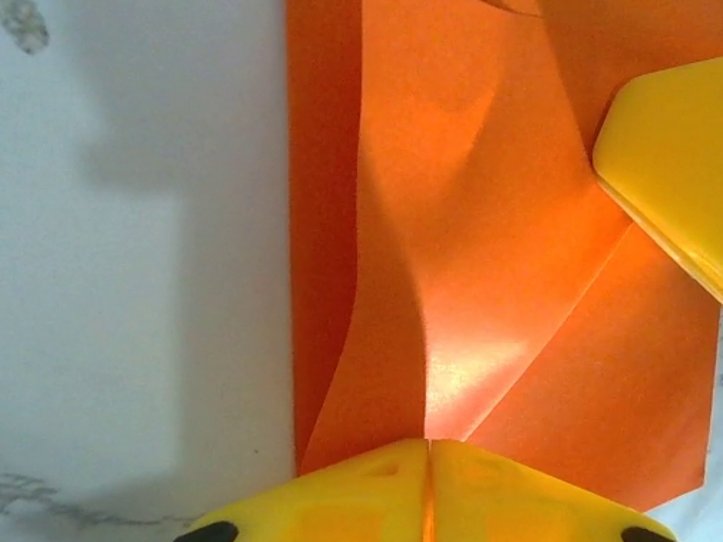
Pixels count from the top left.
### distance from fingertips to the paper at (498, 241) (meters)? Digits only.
0.040

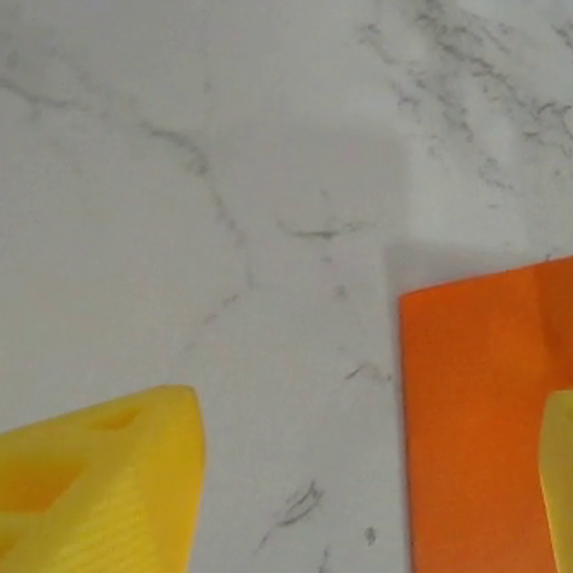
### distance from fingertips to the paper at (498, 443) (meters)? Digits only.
0.133

